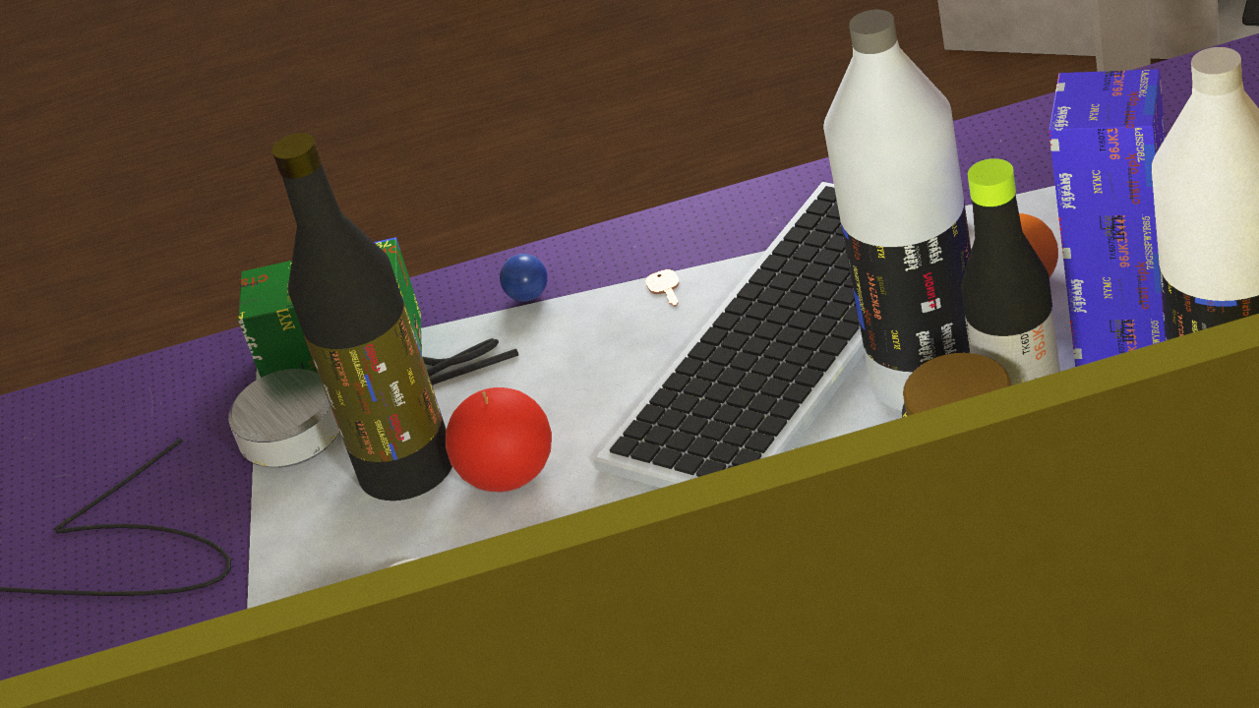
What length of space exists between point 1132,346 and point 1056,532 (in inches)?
27.04

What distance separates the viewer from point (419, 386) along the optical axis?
5.738 ft

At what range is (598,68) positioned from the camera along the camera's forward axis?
3.699 metres

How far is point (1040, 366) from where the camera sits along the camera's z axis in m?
1.638

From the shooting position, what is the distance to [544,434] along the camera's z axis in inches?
68.77

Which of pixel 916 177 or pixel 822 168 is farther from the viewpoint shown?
pixel 822 168

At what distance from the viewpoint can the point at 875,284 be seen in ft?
5.518

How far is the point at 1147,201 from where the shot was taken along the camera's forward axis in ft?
5.364

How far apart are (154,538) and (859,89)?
644 mm

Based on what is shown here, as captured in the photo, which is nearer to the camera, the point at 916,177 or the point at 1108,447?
the point at 1108,447

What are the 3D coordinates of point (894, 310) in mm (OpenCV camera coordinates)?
(188, -31, 1689)

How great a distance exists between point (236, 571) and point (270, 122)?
6.860 ft

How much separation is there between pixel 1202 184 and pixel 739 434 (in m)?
0.411

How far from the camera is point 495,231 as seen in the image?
3.417 m

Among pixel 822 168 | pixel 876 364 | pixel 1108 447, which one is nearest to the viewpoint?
pixel 1108 447

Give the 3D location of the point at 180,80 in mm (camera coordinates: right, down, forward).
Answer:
(-742, -452, 3934)

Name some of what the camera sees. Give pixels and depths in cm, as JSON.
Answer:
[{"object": "can", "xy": [283, 419], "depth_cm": 183.8}, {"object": "box", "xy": [1109, 207], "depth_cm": 164.6}]

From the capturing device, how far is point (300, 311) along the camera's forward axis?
1.692 meters
